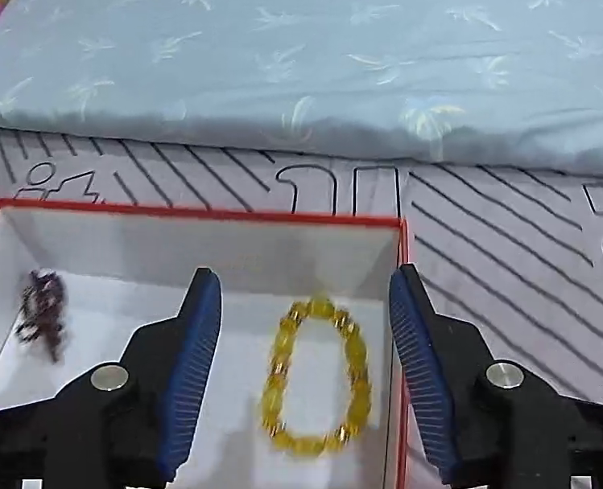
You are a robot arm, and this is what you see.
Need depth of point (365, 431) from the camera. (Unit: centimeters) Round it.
22 centimeters.

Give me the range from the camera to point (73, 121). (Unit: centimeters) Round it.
36 centimeters.

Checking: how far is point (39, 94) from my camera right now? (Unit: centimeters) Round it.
37 centimeters.

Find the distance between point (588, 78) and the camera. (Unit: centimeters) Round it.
32 centimeters.

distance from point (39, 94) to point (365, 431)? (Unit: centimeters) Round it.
36 centimeters.

